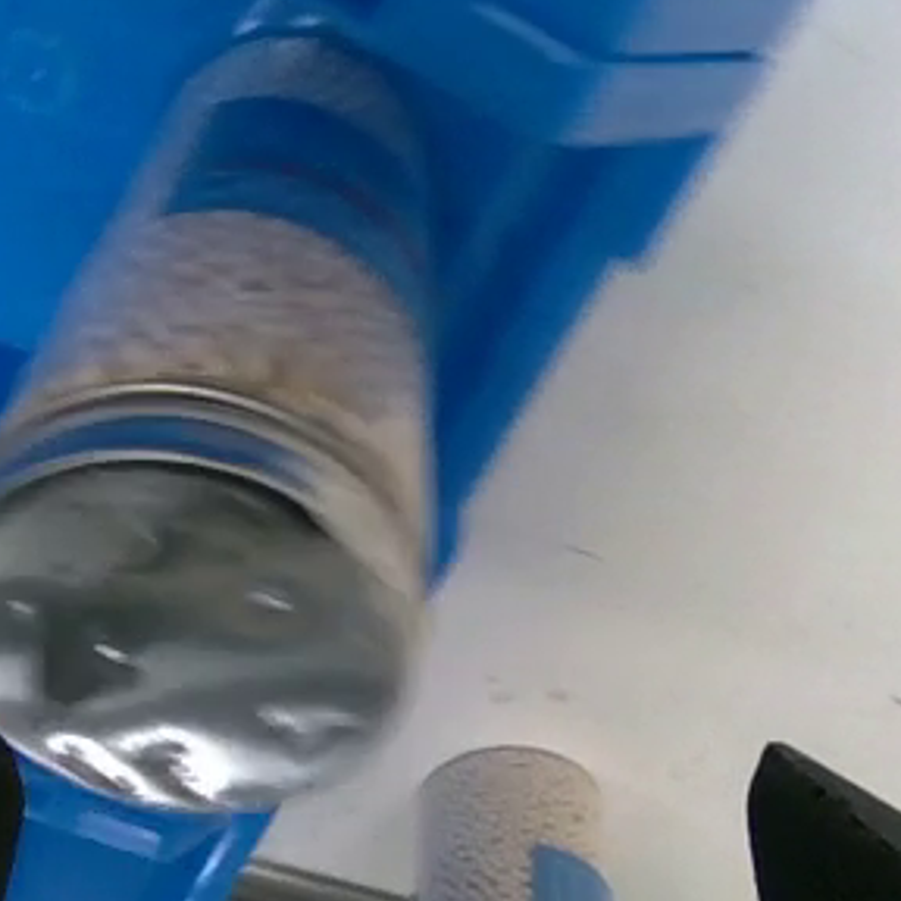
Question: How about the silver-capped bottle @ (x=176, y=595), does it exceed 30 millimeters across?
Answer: Yes

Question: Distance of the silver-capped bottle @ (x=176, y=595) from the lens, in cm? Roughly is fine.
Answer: 14 centimeters

